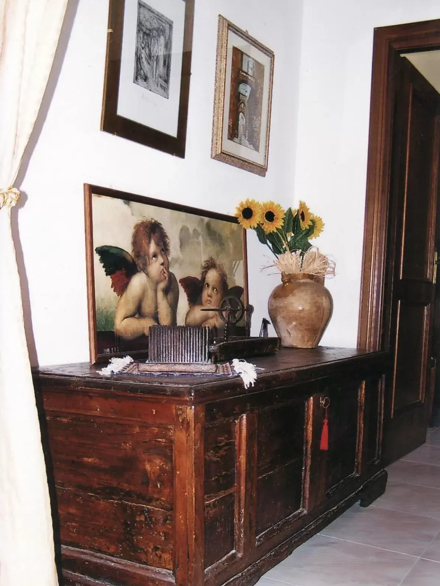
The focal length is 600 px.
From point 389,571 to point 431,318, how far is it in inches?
87.5

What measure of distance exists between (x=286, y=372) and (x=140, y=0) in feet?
4.54

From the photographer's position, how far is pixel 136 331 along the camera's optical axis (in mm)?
2111

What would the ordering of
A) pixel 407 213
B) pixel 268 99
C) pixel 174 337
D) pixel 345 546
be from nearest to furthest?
pixel 174 337, pixel 345 546, pixel 268 99, pixel 407 213

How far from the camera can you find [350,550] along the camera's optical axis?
2277 millimetres

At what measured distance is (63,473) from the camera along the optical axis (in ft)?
5.64

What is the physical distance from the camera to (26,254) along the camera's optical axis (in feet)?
5.88

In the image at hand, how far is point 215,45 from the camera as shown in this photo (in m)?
2.57

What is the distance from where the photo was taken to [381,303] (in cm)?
313

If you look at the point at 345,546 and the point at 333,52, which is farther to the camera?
the point at 333,52

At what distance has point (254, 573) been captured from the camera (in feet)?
5.95

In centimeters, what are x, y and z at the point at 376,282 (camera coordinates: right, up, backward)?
(81, 5, -313)

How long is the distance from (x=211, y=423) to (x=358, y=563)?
991mm

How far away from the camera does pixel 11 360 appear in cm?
144

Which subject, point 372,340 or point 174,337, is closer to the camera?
point 174,337

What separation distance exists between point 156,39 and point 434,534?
2.23m

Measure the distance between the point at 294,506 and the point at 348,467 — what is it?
1.71 ft

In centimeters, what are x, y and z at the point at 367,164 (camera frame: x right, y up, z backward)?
(77, 67, -315)

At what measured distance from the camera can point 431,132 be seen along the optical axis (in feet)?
12.7

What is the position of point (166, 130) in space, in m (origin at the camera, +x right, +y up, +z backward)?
(-0.20, 0.62, -2.29)

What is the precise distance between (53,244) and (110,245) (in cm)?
22

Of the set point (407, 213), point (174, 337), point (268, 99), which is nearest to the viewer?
point (174, 337)

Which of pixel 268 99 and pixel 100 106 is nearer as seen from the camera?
pixel 100 106
